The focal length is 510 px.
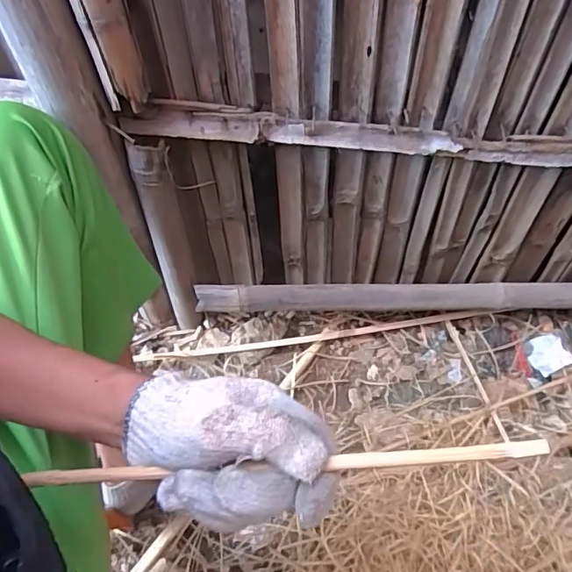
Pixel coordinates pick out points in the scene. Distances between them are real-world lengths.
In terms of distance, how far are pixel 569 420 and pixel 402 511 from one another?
1.066ft

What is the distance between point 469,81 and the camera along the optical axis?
576 mm

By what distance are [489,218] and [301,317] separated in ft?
1.21

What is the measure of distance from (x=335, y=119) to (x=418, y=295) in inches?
13.03

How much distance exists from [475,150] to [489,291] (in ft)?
0.95

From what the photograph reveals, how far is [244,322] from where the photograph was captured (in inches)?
36.28

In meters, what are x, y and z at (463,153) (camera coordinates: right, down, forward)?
(0.219, -0.164, 0.628)

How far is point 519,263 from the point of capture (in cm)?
84.3

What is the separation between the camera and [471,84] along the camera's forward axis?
1.898 feet

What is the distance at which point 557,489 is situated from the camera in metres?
0.72

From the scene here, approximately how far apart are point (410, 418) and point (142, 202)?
0.51m

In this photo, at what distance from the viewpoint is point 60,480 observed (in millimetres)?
352

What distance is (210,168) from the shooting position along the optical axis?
0.69 metres

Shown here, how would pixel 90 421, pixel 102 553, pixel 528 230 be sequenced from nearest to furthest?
pixel 90 421, pixel 102 553, pixel 528 230

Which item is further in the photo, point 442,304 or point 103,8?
point 442,304

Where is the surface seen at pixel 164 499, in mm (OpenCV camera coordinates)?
(-77, 135, 323)

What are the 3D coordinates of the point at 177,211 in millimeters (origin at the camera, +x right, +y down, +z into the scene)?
(-155, -106, 728)

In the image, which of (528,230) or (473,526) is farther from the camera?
(528,230)

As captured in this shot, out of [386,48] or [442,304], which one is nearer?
[386,48]

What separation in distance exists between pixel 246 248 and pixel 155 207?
169 millimetres

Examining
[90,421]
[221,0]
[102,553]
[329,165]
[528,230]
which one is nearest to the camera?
[90,421]

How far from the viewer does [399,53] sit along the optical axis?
0.55 metres

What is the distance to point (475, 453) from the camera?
0.29 metres
